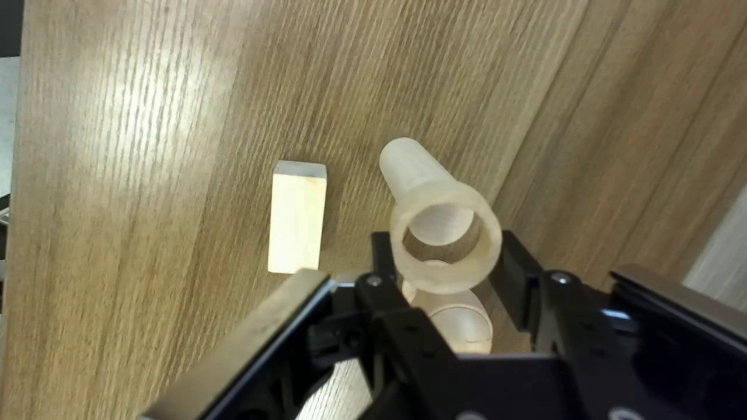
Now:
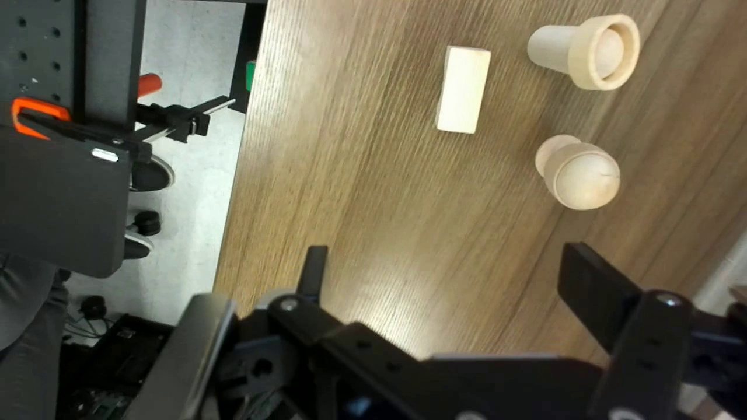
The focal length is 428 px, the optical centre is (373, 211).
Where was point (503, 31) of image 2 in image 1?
[348, 143]
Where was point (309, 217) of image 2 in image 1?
[118, 371]
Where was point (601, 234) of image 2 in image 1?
hidden
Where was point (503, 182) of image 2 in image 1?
hidden
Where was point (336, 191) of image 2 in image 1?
[152, 338]
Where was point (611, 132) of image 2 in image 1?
hidden
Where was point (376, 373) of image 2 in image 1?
on the gripper
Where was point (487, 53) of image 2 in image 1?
[322, 179]
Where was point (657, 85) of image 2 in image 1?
[533, 201]
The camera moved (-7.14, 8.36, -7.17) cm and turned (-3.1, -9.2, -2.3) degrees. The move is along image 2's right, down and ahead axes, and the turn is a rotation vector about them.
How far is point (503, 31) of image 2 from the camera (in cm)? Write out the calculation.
Same point in image 1: (348, 143)
Lens distortion: small
Without the rotation = (348, 143) rotated by (3.1, 9.2, 2.3) degrees = (420, 119)
Parallax in y = 119 - 31 = 88 px
Pixels from centre = 119 - 211 = -92 px
Depth = (focal length × move down - pixels from centre × move ahead) / parallax = (428 × 8.36 - (-92) × (-7.17)) / 88 = (3578.08 - 659.64) / 88 = 2918.44 / 88 = 33.2 cm
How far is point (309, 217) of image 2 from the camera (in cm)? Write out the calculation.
Same point in image 1: (118, 371)
Lens distortion: small
Without the rotation = (118, 371) rotated by (3.1, 9.2, 2.3) degrees = (202, 326)
Parallax in y = 326 - 217 = 109 px
Pixels from centre = 326 - 211 = 115 px
Depth = (focal length × move down - pixels from centre × move ahead) / parallax = (428 × 8.36 - 115 × (-7.17)) / 109 = (3578.08 - (-824.55)) / 109 = 4402.63 / 109 = 40.4 cm
